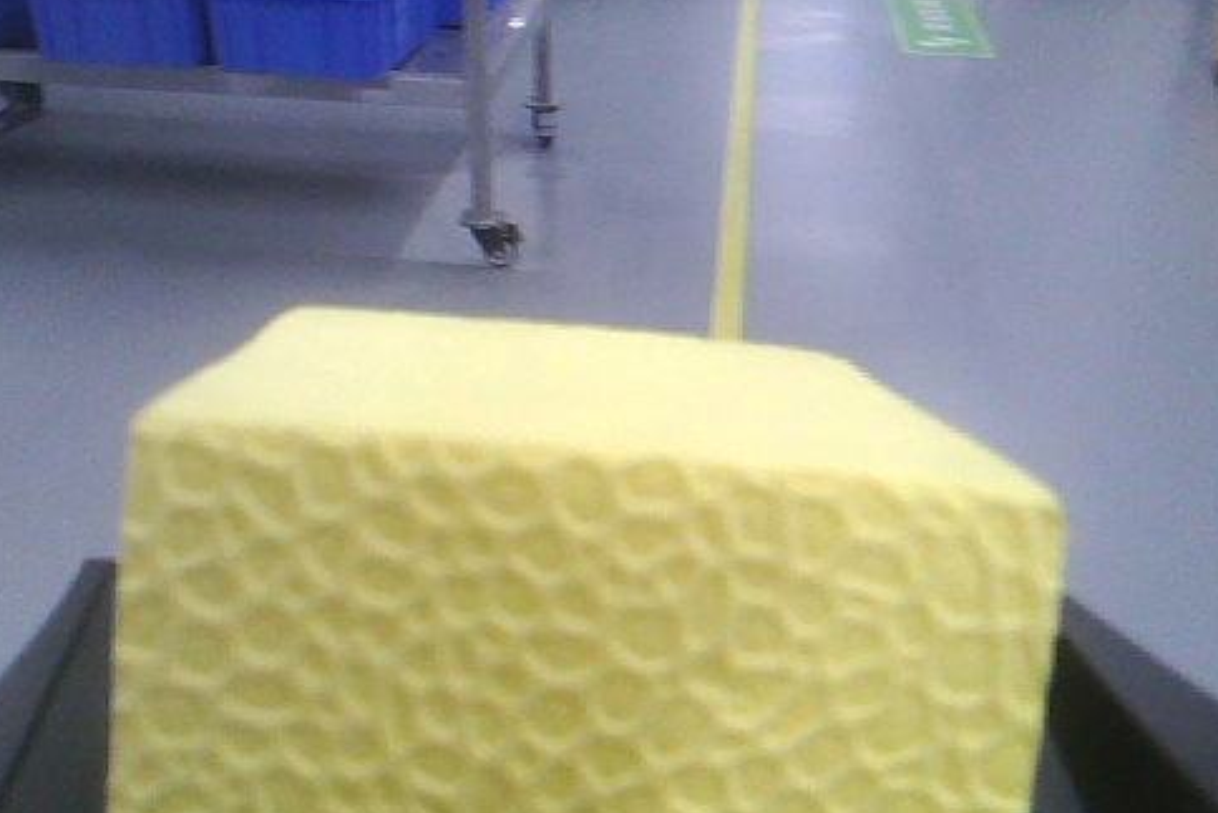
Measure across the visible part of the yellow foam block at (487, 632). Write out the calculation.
Real size ≈ 5.7 cm
Opposite edges: (119, 625), (1050, 644)
Size in the image = √((1050 − 119)² + (644 − 625)²) = 931 px
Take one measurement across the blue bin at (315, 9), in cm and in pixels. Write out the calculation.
Real size ≈ 45.3 cm
Opposite edges: (209, 6), (433, 14)
Size in the image = √((433 − 209)² + (14 − 6)²) = 224 px
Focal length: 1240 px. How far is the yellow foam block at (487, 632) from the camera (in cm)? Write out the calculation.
Depth = focal length × real size / size in the image = 1240 × 5.7 / 931 = 7.6 cm
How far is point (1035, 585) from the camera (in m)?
0.08
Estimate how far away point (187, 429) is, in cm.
7.3
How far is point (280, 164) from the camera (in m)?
2.88
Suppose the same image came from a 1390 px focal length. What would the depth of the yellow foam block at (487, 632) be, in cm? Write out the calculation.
Depth = focal length × real size / size in the image = 1390 × 5.7 / 931 = 8.5 cm
